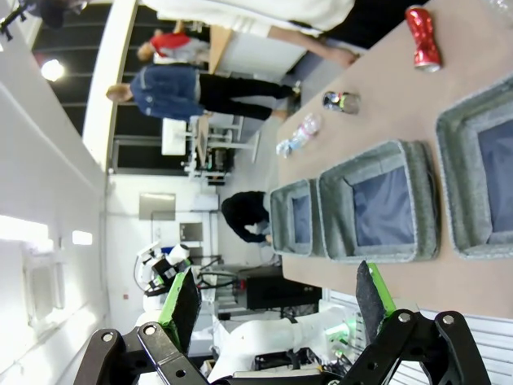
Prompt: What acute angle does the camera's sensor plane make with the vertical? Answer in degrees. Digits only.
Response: 19

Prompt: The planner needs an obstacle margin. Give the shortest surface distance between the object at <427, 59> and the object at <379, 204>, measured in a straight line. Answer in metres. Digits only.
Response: 0.135

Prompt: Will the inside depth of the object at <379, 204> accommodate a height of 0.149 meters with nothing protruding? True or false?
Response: False

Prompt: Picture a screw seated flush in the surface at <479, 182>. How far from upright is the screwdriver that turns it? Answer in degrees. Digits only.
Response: 13

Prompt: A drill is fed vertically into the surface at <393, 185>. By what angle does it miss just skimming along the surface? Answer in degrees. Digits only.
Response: 89

